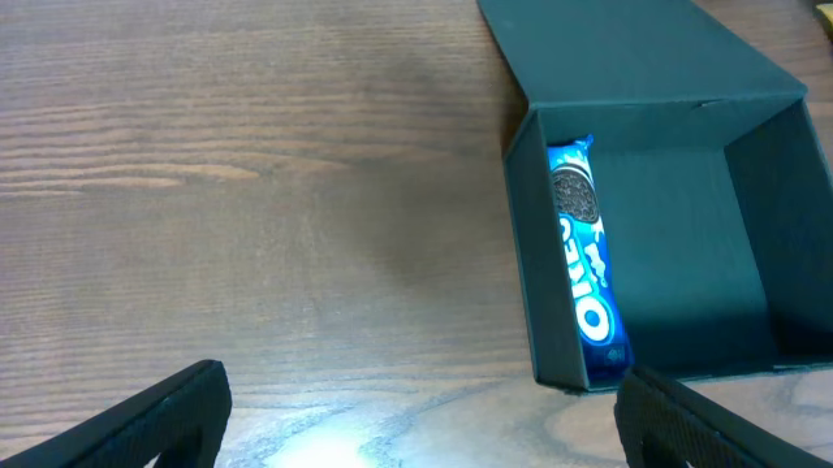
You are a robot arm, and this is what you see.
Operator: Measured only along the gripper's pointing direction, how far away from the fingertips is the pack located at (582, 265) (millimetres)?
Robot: ~185 millimeters
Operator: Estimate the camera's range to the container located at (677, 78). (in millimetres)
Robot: ~296 millimeters
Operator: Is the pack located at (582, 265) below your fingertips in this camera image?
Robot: no
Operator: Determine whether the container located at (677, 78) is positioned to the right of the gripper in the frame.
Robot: yes
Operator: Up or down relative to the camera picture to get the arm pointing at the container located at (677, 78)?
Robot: up
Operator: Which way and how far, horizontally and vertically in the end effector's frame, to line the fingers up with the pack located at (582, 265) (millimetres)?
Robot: 114 millimeters right, then 77 millimeters down
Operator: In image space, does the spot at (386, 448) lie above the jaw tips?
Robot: no
